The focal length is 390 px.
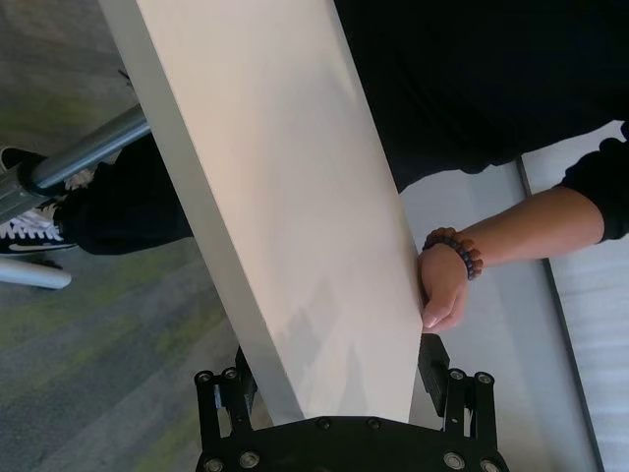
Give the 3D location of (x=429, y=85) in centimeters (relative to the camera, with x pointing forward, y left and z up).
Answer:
(48.8, -14.6, 19.4)

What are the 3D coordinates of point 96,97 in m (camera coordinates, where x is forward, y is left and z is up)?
(1.104, 0.626, 0.403)

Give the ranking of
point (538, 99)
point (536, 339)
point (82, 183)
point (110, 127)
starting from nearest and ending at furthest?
point (110, 127), point (538, 99), point (82, 183), point (536, 339)

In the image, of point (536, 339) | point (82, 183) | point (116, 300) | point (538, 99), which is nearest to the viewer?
point (538, 99)

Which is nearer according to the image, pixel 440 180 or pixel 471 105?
pixel 471 105

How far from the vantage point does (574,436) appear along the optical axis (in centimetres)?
113.8

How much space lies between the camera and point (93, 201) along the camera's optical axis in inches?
30.42

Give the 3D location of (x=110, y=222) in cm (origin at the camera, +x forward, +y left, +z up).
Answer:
(75.7, 40.0, 3.1)

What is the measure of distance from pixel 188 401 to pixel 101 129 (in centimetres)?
94.5

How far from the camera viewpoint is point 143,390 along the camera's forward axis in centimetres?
100.1

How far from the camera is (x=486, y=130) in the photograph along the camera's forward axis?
50.4cm

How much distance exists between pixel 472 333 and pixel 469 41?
0.950 m

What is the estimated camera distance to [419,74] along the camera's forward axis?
488mm

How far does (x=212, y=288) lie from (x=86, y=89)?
70.6 centimetres

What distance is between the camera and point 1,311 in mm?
764

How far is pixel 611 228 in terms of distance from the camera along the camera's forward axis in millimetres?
466

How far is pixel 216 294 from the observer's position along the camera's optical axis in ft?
4.411

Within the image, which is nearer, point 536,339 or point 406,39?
point 406,39

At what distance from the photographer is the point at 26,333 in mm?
793

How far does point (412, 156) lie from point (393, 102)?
86mm

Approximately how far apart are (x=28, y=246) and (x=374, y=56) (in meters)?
0.751

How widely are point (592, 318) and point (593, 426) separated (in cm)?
33.7

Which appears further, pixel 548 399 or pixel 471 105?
pixel 548 399
